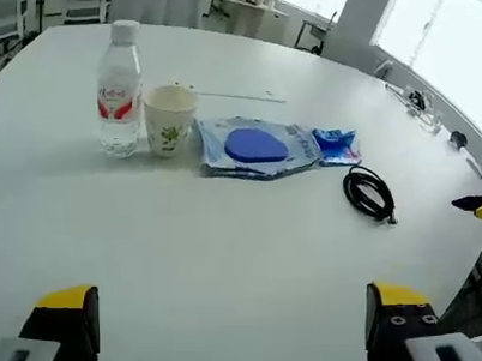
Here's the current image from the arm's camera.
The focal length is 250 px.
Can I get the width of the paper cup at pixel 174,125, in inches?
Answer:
about 2.3 in
